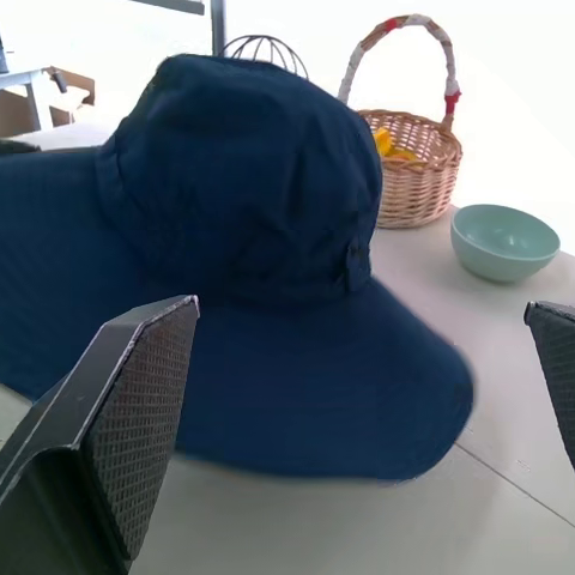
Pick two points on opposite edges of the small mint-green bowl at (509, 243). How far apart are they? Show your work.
Real size ≈ 12.6 cm
Edges: (452, 243), (560, 243)
Apparent size = 560 − 452 = 108 px
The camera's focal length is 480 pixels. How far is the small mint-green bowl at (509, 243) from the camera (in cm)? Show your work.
Depth = focal length × real size ÷ apparent size = 480 × 12.6 ÷ 108 = 56.0 cm
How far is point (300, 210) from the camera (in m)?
0.259
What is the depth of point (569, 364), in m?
0.089
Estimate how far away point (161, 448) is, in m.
0.082
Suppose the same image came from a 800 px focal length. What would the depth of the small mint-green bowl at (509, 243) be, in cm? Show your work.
Depth = focal length × real size ÷ apparent size = 800 × 12.6 ÷ 108 = 93.3 cm
